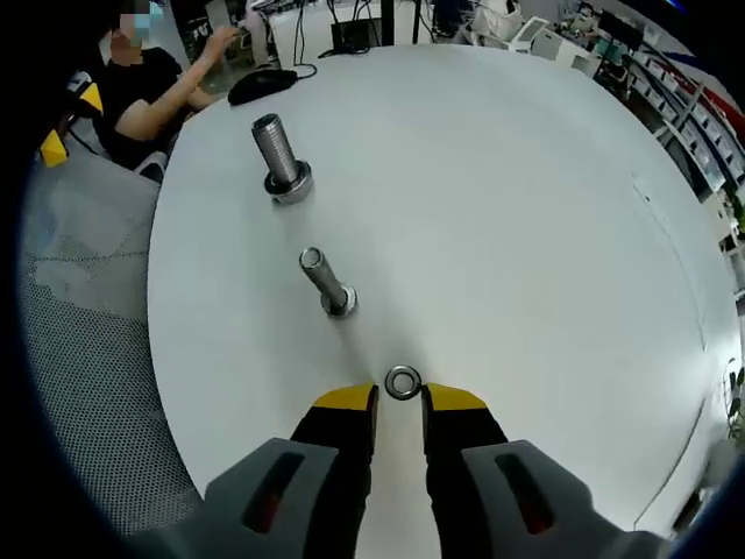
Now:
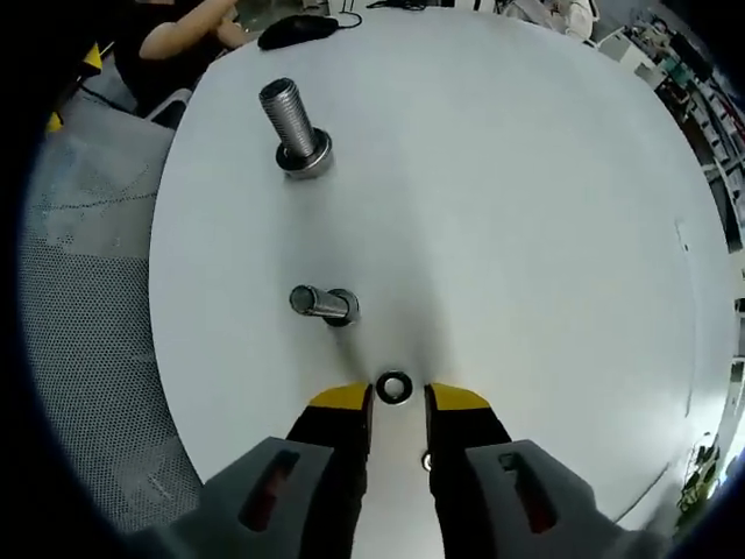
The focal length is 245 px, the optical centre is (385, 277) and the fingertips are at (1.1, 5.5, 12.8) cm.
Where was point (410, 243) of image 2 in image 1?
[392, 244]
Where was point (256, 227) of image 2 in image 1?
[251, 248]
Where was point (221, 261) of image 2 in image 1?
[219, 281]
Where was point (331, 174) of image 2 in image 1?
[313, 197]
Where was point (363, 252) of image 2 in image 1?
[352, 255]
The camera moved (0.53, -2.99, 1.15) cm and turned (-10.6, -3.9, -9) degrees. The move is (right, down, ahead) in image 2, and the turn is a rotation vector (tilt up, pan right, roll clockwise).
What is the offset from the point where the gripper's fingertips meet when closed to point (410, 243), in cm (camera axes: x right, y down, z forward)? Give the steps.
Match in image 1: (392, 244)
Lens distortion: small
Corrected for the turn = (392, 244) rotated by (10.6, 3.9, 9) degrees = (418, 199)
Disparity in y = 199 - 243 = -44 px
Pixels from centre = 199 - 277 = -78 px
Depth = (focal length * move down - pixels from centre * move ahead) / disparity = (245 * (-2.99) - (-78) * 1.15) / (-44) = (-732.55 - (-89.7)) / (-44) = -642.85 / (-44) = 14.6 cm
Right of the camera = (x - centre x) * depth / focal length = (410 - 385) * 14.6 / 245 = 1.5 cm
Down from the camera = (y - centre y) * depth / focal length = (243 - 277) * 14.6 / 245 = -2.0 cm
Offset = (right, down, depth) - fingertips = (1.5, -2.0, 14.6) - (1.1, 5.5, 12.8) = (0.4, -7.5, 1.8) cm
Between the fingers? no
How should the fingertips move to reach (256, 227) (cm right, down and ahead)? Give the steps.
Match in image 1: (251, 248)
Lens distortion: large, but it mostly cancels out here
Corrected for the turn = (251, 248) rotated by (10.6, 3.9, 9) degrees = (276, 182)
Disparity in y = 182 - 227 = -45 px
Pixels from centre = 182 - 277 = -95 px
Depth = (focal length * move down - pixels from centre * move ahead) / disparity = (245 * (-2.99) - (-95) * 1.15) / (-45) = (-732.55 - (-109.25)) / (-45) = -623.3 / (-45) = 13.9 cm
Right of the camera ≈ -8.2 cm
Down from the camera ≈ -3.2 cm
Offset = (right, down, depth) - fingertips = (-8.2, -3.2, 13.9) - (1.1, 5.5, 12.8) = (-9.3, -8.7, 1.1) cm
Between the fingers? no
